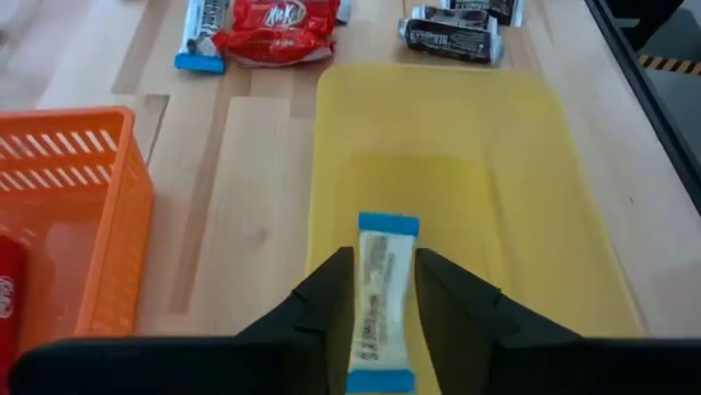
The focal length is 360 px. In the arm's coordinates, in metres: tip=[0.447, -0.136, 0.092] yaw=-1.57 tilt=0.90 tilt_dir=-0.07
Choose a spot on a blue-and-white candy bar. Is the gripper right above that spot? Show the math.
Blue-and-white candy bar: at (381, 302)
Spot straight below the gripper: (364, 316)
Gap right in the image ≈ 0.008 m
Gap up in the image ≈ 0.007 m
Image right, in the arm's axes = (cos(yaw), sin(yaw)) = (cos(-1.57), sin(-1.57)) = (0.001, -1.000)
Image up, in the arm's axes = (-sin(yaw), cos(yaw)) = (1.000, 0.001)
Move = gap right * image right + gap up * image up = 0.008 * (0.001, -1.000) + 0.007 * (1.000, 0.001) = (0.007, -0.008) m
Goal = tip + move = (0.447, -0.136) + (0.007, -0.008) = (0.454, -0.144) m
Length of the move = sqrt(0.007^2 + (-0.008)^2) = 0.011 m
Lined up (within 0.02 m)? 0.011 < 0.02, so yes
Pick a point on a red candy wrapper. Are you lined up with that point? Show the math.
Red candy wrapper: at (277, 26)
Spot straight below the gripper: (364, 316)
Gap right in the image ≈ -0.065 m
Gap up in the image ≈ 0.218 m
Image right, in the arm's axes = (cos(yaw), sin(yaw)) = (cos(-1.57), sin(-1.57)) = (0.001, -1.000)
Image up, in the arm's axes = (-sin(yaw), cos(yaw)) = (1.000, 0.001)
Move = gap right * image right + gap up * image up = -0.065 * (0.001, -1.000) + 0.218 * (1.000, 0.001) = (0.218, 0.065) m
Goal = tip + move = (0.447, -0.136) + (0.218, 0.065) = (0.665, -0.071) m
Length of the move = sqrt(0.218^2 + 0.065^2) = 0.227 m
Lined up (within 0.02 m)? 0.227 >= 0.02, so no
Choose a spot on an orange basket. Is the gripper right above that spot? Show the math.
Orange basket: at (76, 209)
Spot straight below the gripper: (364, 316)
Gap right in the image ≈ -0.168 m
Gap up in the image ≈ 0.064 m
Image right, in the arm's axes = (cos(yaw), sin(yaw)) = (cos(-1.57), sin(-1.57)) = (0.001, -1.000)
Image up, in the arm's axes = (-sin(yaw), cos(yaw)) = (1.000, 0.001)
Move = gap right * image right + gap up * image up = -0.168 * (0.001, -1.000) + 0.064 * (1.000, 0.001) = (0.064, 0.168) m
Goal = tip + move = (0.447, -0.136) + (0.064, 0.168) = (0.511, 0.032) m
Length of the move = sqrt(0.064^2 + 0.168^2) = 0.180 m
Lined up (within 0.02 m)? 0.180 >= 0.02, so no
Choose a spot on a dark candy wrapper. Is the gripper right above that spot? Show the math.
Dark candy wrapper: at (455, 35)
Spot straight below the gripper: (364, 316)
Gap right in the image ≈ 0.077 m
Gap up in the image ≈ 0.224 m
Image right, in the arm's axes = (cos(yaw), sin(yaw)) = (cos(-1.57), sin(-1.57)) = (0.001, -1.000)
Image up, in the arm's axes = (-sin(yaw), cos(yaw)) = (1.000, 0.001)
Move = gap right * image right + gap up * image up = 0.077 * (0.001, -1.000) + 0.224 * (1.000, 0.001) = (0.224, -0.077) m
Goal = tip + move = (0.447, -0.136) + (0.224, -0.077) = (0.671, -0.213) m
Length of the move = sqrt(0.224^2 + (-0.077)^2) = 0.237 m
Lined up (within 0.02 m)? 0.237 >= 0.02, so no
